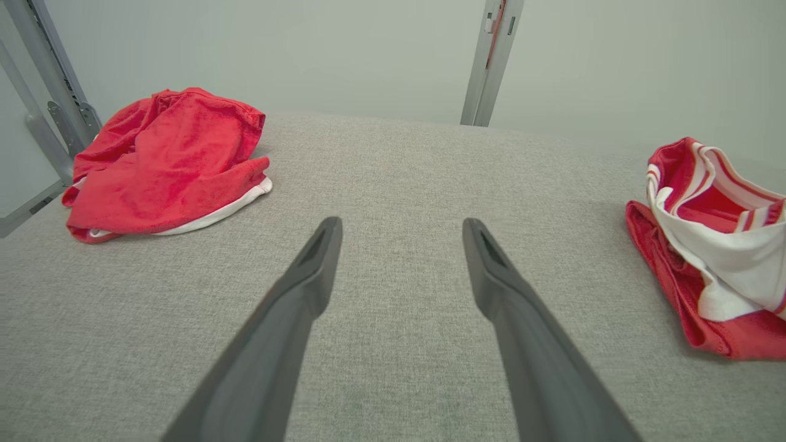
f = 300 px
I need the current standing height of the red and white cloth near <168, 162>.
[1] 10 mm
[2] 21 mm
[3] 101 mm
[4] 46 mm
[4]

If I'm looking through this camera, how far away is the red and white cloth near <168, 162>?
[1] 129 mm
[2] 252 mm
[2]

